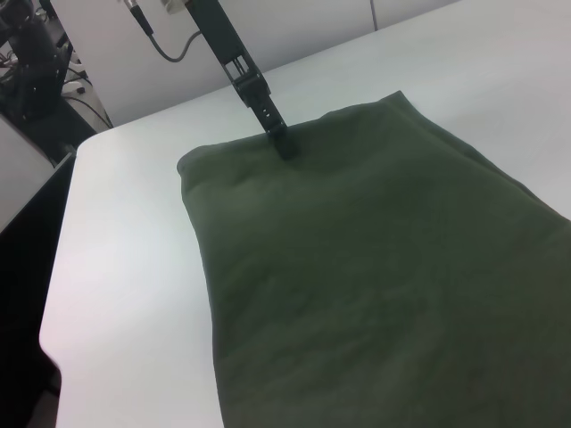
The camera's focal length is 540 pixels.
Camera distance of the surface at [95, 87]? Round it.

approximately 74 cm

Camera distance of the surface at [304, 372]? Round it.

approximately 30 cm

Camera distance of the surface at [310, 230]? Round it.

approximately 40 cm

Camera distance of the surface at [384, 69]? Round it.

approximately 64 cm

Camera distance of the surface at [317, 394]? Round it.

approximately 29 cm

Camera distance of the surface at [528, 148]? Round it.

approximately 43 cm

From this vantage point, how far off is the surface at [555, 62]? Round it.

approximately 53 cm

